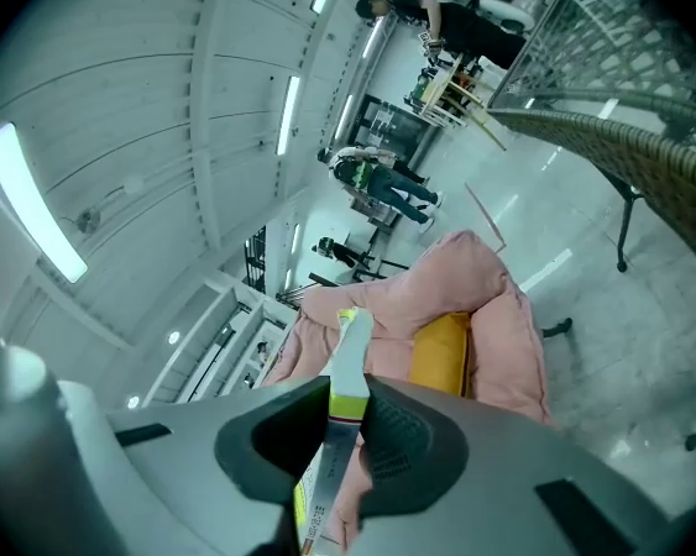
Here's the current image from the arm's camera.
(1) The surface at 313,340 from the surface at 402,374, distance?
A: 2.0 feet
B: 3.3 feet
C: 5.6 feet
D: 1.2 feet
Solution: D
(2) The surface at 234,199 from the surface at 265,320, distance?
A: 13.9 feet
B: 7.2 feet
Solution: B
(3) The surface at 234,126 from the surface at 220,214, distance?
A: 4.6 feet
B: 9.7 feet
Solution: A
(4) nearer the camera? the surface at 234,126 or the surface at 220,214
A: the surface at 220,214
B: the surface at 234,126
Solution: B
